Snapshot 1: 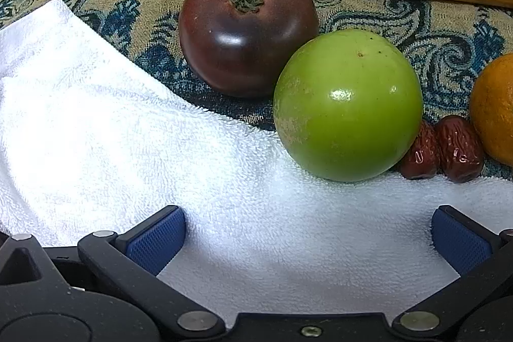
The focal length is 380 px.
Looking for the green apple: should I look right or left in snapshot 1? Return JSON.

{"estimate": "right"}

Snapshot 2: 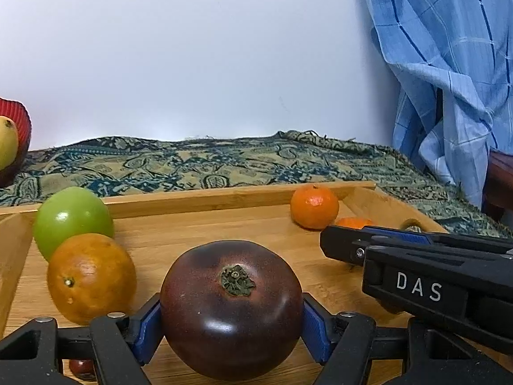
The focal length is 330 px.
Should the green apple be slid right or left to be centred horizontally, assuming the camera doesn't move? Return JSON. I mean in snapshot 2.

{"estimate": "right"}

